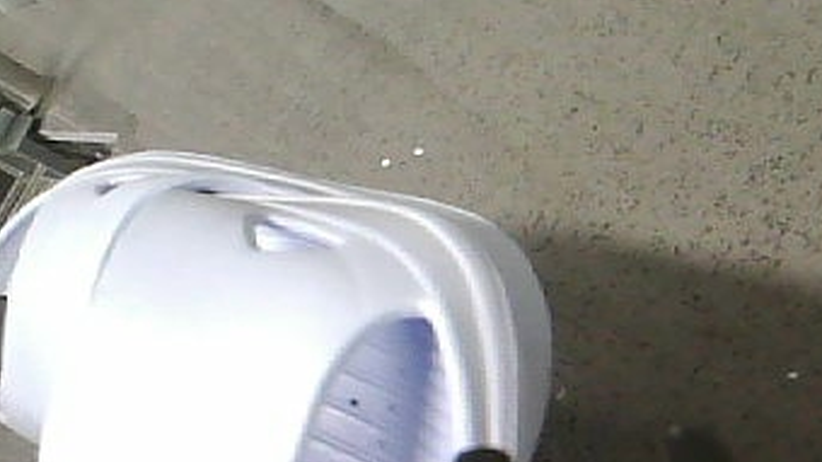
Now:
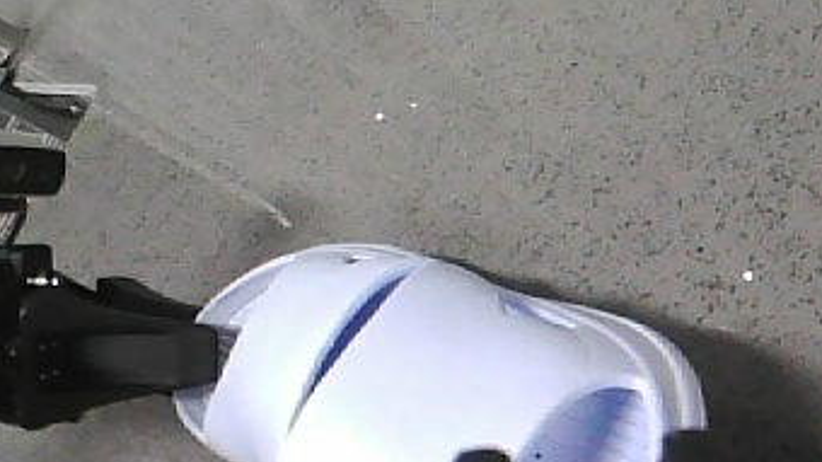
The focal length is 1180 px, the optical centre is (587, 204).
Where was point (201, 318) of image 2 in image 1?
moved
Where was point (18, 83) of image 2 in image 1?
[44, 131]
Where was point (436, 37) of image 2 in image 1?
[441, 83]
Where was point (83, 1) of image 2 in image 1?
[107, 50]
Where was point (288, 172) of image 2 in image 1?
hidden
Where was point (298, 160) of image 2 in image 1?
hidden
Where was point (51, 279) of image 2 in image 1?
moved
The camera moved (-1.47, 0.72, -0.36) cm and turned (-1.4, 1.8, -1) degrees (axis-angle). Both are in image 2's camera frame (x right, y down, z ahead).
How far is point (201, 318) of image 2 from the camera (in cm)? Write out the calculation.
Match in image 1: it moved, so can't triangulate
Depth by eye ~ 48.3 cm
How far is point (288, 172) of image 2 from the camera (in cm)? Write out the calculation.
Match in image 1: hidden, so can't triangulate
Depth by eye ~ 63.9 cm
